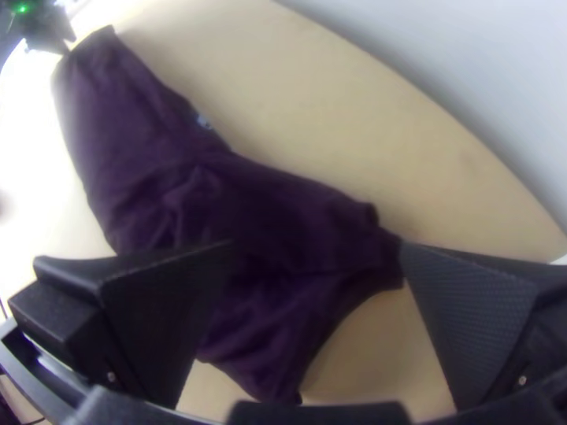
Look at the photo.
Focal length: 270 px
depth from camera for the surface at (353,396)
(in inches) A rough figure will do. Depth: 9 in.
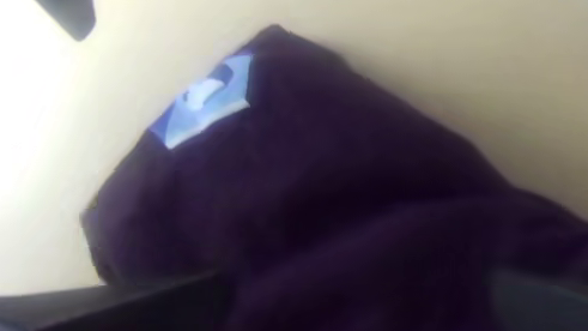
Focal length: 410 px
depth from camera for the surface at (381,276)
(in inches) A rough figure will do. Depth: 5 in.
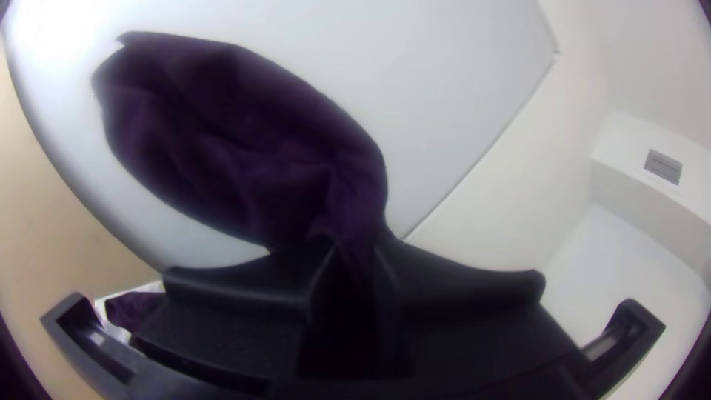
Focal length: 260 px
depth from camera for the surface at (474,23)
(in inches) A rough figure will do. Depth: 20 in.
